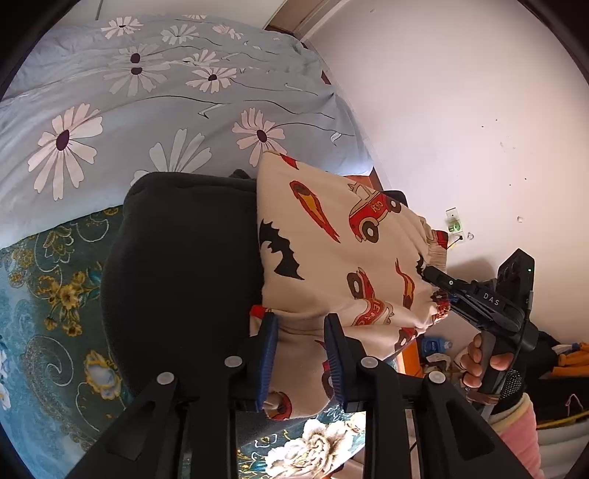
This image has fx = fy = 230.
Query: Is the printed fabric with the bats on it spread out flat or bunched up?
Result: It is bunched up and creased rather than spread out flat.
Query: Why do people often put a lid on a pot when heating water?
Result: It keeps heat in.
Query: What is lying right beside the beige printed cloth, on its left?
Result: A dark, plain piece of fabric is next to it on the left.
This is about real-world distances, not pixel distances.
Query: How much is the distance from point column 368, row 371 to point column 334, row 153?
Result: 569mm
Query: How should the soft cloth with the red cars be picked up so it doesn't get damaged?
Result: Pinch it gently, without yanking.
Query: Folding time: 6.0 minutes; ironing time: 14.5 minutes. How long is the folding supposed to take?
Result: The folding is supposed to take 6.0 minutes.
